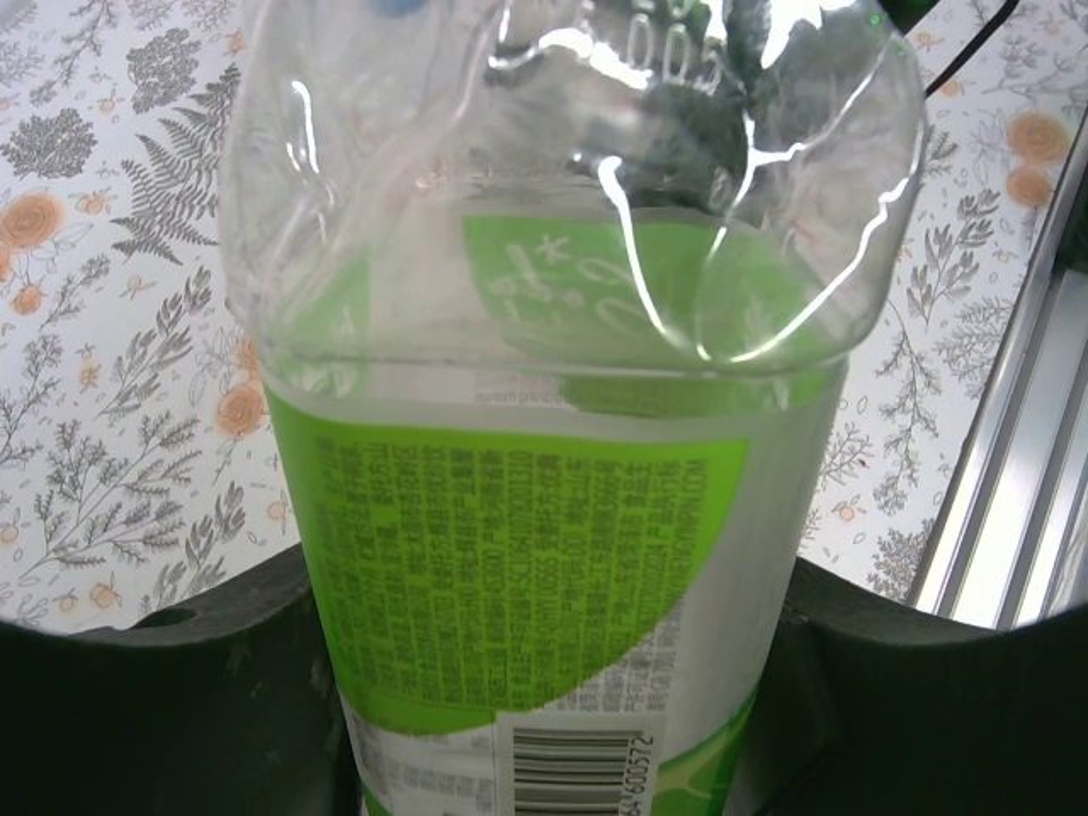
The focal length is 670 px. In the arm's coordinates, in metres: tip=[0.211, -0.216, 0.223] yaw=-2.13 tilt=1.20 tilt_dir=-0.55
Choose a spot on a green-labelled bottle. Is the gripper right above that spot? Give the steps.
Green-labelled bottle: at (544, 510)
Where the gripper would land: (543, 493)
Error right in the picture ≈ 0.004 m
Error up in the picture ≈ -0.020 m
Picture right, in the arm's axes = (cos(yaw), sin(yaw)) = (cos(-2.13), sin(-2.13)) = (-0.531, -0.848)
Picture up, in the arm's axes = (-sin(yaw), cos(yaw)) = (0.848, -0.531)
Move = error right × picture right + error up × picture up = 0.004 × (-0.531, -0.848) + (-0.020) × (0.848, -0.531) = (-0.019, 0.007) m
Goal = tip + move = (0.211, -0.216) + (-0.019, 0.007) = (0.192, -0.209) m
Distance to move = √((-0.019)² + 0.007²) = 0.02025 m
Lined up (within 0.02 m)? 0.02025 ≥ 0.02, so no
